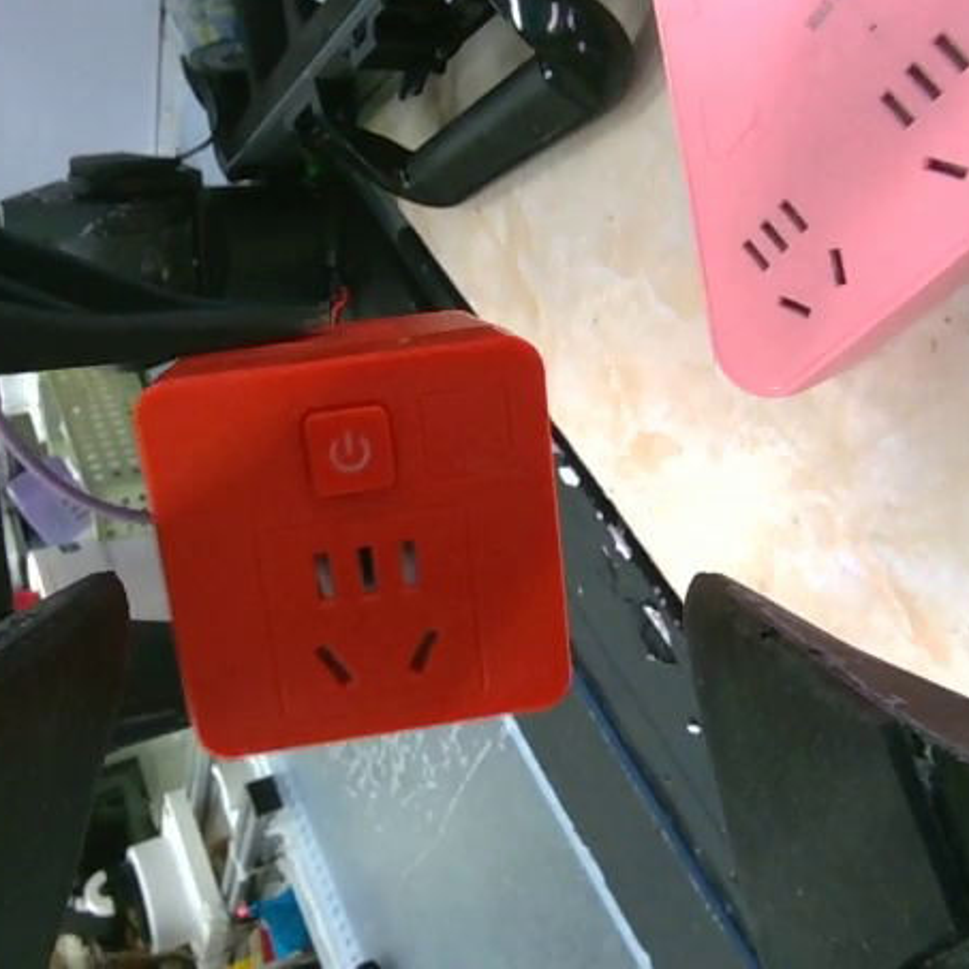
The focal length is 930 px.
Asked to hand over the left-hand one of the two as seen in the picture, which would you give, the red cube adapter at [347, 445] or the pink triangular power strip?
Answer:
the red cube adapter
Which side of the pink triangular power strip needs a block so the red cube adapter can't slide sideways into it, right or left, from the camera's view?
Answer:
left
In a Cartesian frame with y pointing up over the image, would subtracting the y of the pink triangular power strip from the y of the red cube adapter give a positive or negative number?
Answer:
negative
